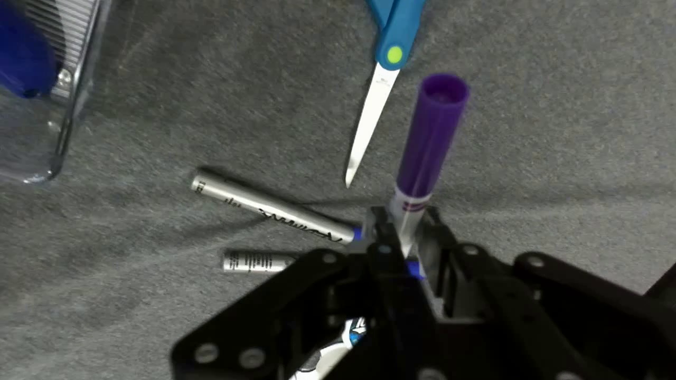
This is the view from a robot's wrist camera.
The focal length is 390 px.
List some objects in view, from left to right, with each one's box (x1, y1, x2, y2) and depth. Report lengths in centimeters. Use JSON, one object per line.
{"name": "dark blue plastic object", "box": [0, 0, 57, 98], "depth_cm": 17.4}
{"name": "clear plastic container", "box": [0, 0, 111, 183], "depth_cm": 21.1}
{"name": "silver marker", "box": [191, 170, 361, 244], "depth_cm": 25.2}
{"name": "silver marker", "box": [222, 251, 298, 272], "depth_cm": 27.7}
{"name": "blue scissors", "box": [345, 0, 425, 188], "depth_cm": 22.7}

